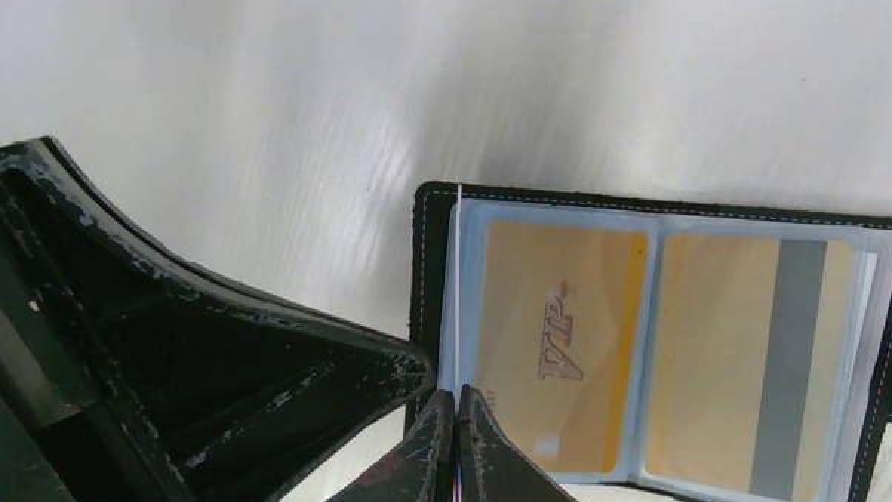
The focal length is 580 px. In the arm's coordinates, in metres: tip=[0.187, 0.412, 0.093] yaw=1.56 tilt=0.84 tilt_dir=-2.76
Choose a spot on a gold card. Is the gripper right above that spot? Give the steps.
Gold card: pixel (560, 295)
Spot straight below the gripper: (508, 374)
Error right in the picture ≈ 0.015 m
Error up in the picture ≈ 0.025 m
Picture right, in the arm's axes = (cos(yaw), sin(yaw)) = (cos(1.56), sin(1.56)) = (0.011, 1.000)
Picture up, in the arm's axes = (-sin(yaw), cos(yaw)) = (-1.000, 0.011)
Move = error right × picture right + error up × picture up = 0.015 × (0.011, 1.000) + 0.025 × (-1.000, 0.011) = (-0.025, 0.015) m
New position = tip + move = (0.187, 0.412) + (-0.025, 0.015) = (0.162, 0.427) m
Length of the move = √((-0.025)² + 0.015²) = 0.029 m
Lined up (within 0.02 m)? 0.029 ≥ 0.02, so no
